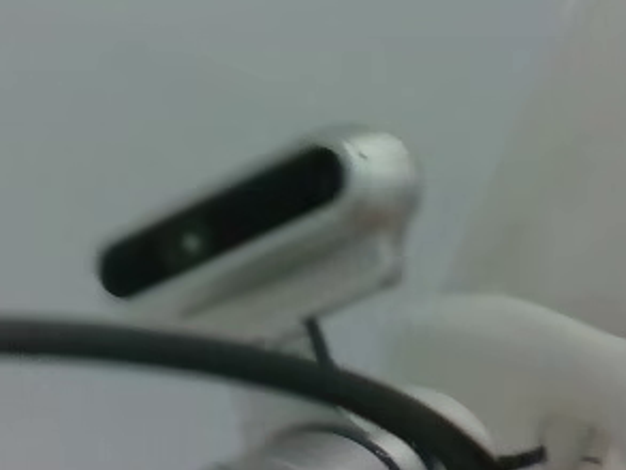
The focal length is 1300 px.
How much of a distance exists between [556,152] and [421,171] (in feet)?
2.986

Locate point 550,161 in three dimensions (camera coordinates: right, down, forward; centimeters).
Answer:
(29.5, -9.3, 163.7)

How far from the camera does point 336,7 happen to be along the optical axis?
765 mm

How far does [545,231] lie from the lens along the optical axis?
1648mm

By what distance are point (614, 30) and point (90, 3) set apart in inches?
39.90

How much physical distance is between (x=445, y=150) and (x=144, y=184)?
0.178m

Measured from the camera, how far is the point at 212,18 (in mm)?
764

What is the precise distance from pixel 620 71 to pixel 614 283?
0.274 meters

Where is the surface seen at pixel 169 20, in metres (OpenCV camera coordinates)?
(-0.085, -0.128, 0.764)

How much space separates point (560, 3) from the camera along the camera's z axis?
776 mm

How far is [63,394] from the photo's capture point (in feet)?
2.487

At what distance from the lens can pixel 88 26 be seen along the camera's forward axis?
2.509 feet

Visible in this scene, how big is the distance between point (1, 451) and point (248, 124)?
239 millimetres

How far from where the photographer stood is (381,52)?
2.507ft

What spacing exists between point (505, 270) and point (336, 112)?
90.4 cm

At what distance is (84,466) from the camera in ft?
2.484

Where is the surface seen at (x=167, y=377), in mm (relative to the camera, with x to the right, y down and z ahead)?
(-84, 83, 758)

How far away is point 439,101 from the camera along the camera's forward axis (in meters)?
0.764
